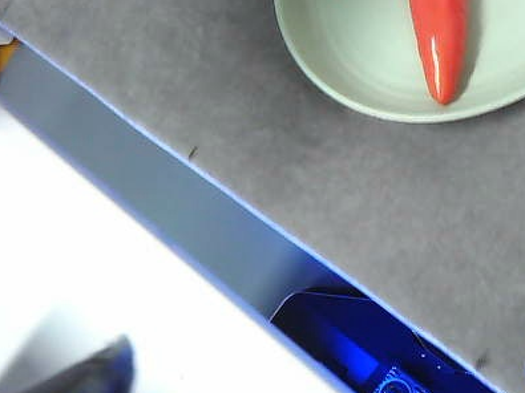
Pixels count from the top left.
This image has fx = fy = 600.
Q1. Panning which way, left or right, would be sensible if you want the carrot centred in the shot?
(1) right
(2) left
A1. 1

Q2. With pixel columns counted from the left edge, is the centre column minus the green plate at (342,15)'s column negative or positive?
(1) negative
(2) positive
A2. 1

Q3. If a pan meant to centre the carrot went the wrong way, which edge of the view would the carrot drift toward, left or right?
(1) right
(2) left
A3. 1

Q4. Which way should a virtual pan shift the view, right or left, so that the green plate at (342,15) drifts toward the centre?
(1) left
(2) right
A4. 2

